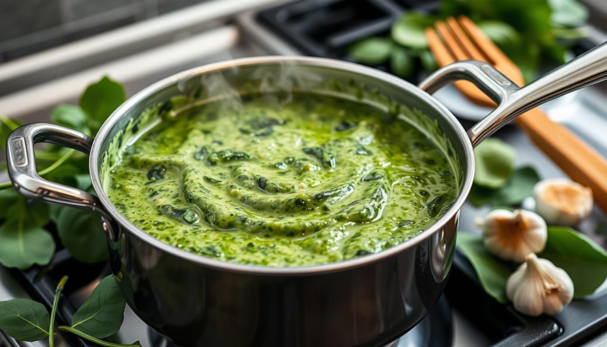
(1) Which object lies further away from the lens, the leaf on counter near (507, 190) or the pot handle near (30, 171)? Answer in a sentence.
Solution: Between the leaf on counter near (507, 190) and the pot handle near (30, 171), the one lying at greater depth is the leaf on counter.
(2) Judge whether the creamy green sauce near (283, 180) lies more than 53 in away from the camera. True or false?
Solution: false
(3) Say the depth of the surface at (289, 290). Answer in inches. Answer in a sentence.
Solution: Measured from the camera, the surface at (289, 290) is 20.9 in away.
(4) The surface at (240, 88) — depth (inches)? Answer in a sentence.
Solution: Judging by eye, the surface at (240, 88) is 28.7 in from the camera.
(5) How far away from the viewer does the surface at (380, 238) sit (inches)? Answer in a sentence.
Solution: The surface at (380, 238) is at a depth of 23.1 in.
